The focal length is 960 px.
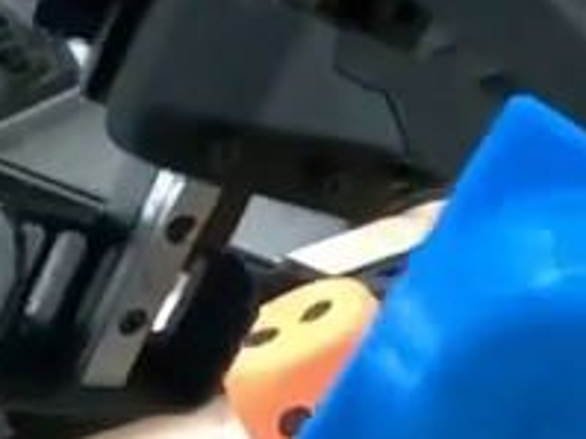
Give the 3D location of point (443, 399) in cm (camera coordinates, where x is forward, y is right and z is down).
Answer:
(6.4, 1.0, 1.2)

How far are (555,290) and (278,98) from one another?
8.6 centimetres

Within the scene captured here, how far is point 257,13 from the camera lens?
0.141m

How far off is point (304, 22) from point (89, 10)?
0.041 m

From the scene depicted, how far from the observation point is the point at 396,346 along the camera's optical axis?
0.229 feet

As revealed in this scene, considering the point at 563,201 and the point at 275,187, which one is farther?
the point at 275,187

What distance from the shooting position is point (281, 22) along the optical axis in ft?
0.462

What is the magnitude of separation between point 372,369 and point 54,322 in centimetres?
11.8

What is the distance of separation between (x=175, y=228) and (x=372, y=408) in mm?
107

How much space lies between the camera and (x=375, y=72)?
138 millimetres

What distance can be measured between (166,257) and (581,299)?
0.401 feet

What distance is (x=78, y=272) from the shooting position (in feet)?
0.591

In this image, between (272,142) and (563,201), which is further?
(272,142)

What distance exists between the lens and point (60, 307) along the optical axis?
0.179m

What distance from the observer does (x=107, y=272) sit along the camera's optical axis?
7.04 inches

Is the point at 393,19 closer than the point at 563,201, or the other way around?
the point at 563,201

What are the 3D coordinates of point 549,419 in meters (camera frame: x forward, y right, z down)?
(0.062, 0.017, 0.013)

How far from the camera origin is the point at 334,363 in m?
0.408

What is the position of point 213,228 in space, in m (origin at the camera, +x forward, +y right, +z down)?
(0.190, -0.016, 0.002)

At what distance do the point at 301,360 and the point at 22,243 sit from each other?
0.255m

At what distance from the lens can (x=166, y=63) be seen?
0.467ft
